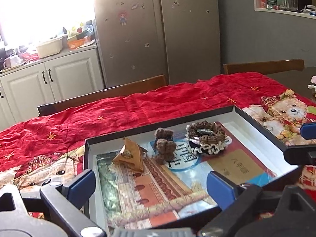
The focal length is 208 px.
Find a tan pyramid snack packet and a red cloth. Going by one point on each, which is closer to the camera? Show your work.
Tan pyramid snack packet: at (129, 155), depth: about 33.2 cm
Red cloth: at (127, 110), depth: about 54.5 cm
Compare the depths: 33.2 < 54.5
Answer: tan pyramid snack packet
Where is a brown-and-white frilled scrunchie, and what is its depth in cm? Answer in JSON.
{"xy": [208, 138], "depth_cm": 33.7}
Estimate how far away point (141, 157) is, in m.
0.342
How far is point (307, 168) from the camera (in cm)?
28.9
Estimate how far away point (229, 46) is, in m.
1.504
